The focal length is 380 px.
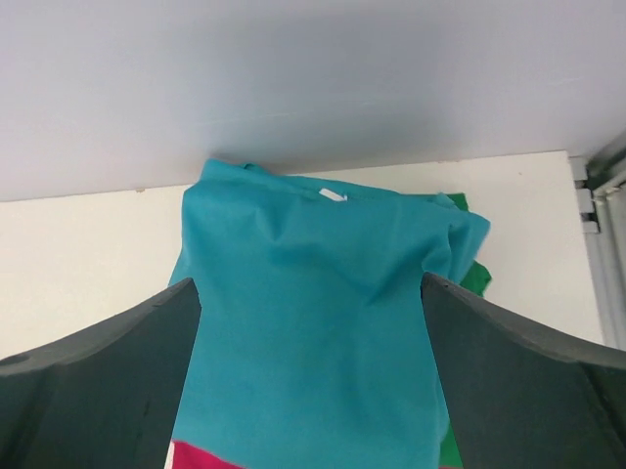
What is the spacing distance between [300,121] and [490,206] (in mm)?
182

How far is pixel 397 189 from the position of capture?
1.114 feet

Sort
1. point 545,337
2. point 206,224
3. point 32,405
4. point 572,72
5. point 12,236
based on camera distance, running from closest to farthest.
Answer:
point 32,405
point 545,337
point 572,72
point 206,224
point 12,236

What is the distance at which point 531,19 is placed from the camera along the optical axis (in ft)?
0.618

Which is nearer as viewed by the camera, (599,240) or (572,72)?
(572,72)

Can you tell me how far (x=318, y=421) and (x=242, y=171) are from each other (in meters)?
0.199

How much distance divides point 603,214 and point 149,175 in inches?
16.81

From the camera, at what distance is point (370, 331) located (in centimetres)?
25.6

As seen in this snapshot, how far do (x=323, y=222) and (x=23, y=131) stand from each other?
23.7 cm

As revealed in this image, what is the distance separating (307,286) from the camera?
10.65 inches

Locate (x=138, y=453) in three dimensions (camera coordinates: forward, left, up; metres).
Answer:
(0.095, 0.046, -0.055)

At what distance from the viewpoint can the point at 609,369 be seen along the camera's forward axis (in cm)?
5.6

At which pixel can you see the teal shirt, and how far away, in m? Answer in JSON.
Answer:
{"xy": [313, 245], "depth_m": 0.280}

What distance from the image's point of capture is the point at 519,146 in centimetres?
31.9

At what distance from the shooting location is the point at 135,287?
0.367m

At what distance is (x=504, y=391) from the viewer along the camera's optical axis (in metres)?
0.086

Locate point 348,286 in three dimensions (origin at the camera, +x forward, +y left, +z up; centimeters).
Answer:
(26.8, -2.2, -3.3)

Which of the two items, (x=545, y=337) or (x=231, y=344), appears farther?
(x=231, y=344)
